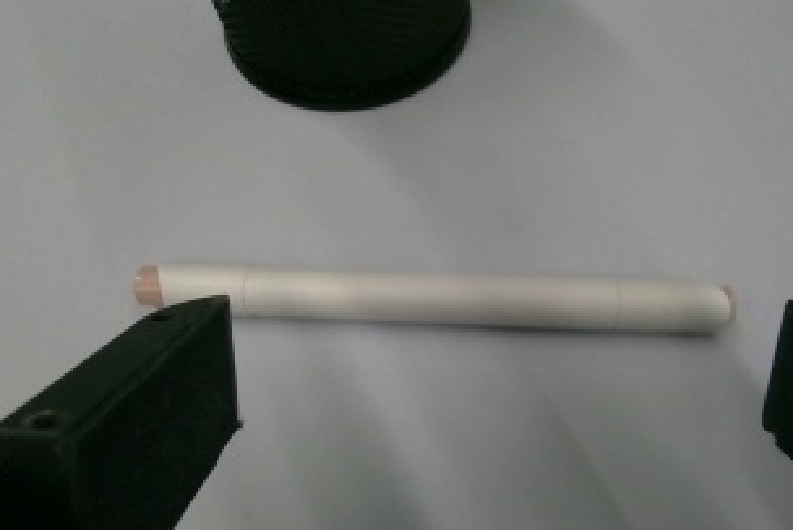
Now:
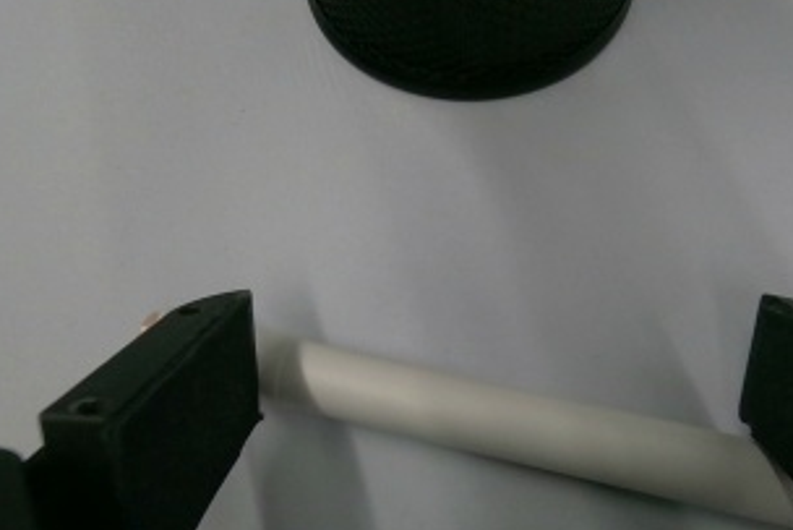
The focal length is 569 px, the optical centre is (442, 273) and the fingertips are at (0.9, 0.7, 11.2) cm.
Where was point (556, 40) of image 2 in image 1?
[416, 58]
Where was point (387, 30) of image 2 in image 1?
[290, 63]
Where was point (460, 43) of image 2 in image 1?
[344, 66]
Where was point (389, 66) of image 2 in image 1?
[296, 92]
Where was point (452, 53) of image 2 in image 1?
[340, 75]
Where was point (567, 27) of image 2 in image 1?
[420, 47]
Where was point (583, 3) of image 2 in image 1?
[430, 30]
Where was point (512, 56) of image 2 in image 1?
[385, 73]
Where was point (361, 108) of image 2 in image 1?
[278, 125]
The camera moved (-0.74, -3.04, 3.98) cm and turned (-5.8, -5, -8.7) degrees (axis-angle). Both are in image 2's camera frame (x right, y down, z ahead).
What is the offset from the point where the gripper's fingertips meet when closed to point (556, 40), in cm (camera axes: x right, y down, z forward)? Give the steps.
Same point in image 1: (416, 58)
Lens distortion: small
With the camera's turn undone = (416, 58) rotated by (5.8, 5, 8.7) degrees = (504, -9)
Shift in x = 504 − 556 = -52 px
Pixels from centre = 504 − 442 = 62 px
Depth = (focal length × move right − pixels from centre × move ahead) ÷ shift = (569 × (-0.74) − 62 × 3.98) ÷ (-52) = (-421.06 − 246.76) ÷ (-52) = -667.82 ÷ (-52) = 12.8 cm
Right of the camera = (x − centre x) × depth ÷ focal length = (556 − 442) × 12.8 ÷ 569 = 2.6 cm
Down from the camera = (y − centre y) × depth ÷ focal length = (40 − 273) × 12.8 ÷ 569 = -5.2 cm
From the fingertips = (right, down, depth) − fingertips = (2.6, -5.2, 12.8) − (0.9, 0.7, 11.2) = (1.7, -5.9, 1.6) cm
Is that point where the fingertips would close? no
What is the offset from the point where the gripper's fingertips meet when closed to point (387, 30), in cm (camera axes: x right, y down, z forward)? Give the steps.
Same point in image 1: (290, 63)
Lens distortion: small
With the camera's turn undone = (290, 63) rotated by (5.8, 5, 8.7) degrees = (375, -19)
Shift in y = -19 − 30 = -49 px
Pixels from centre = -19 − 273 = -292 px
Depth = (focal length × move down − pixels from centre × move ahead) ÷ shift = (569 × (-3.04) − (-292) × 3.98) ÷ (-49) = (-1729.76 − (-1162.16)) ÷ (-49) = -567.6 ÷ (-49) = 11.6 cm
Right of the camera = (x − centre x) × depth ÷ focal length = (387 − 442) × 11.6 ÷ 569 = -1.1 cm
Down from the camera = (y − centre y) × depth ÷ focal length = (30 − 273) × 11.6 ÷ 569 = -5.0 cm
From the fingertips = (right, down, depth) − fingertips = (-1.1, -5.0, 11.6) − (0.9, 0.7, 11.2) = (-2.0, -5.7, 0.4) cm
Is that point where the fingertips would close? no
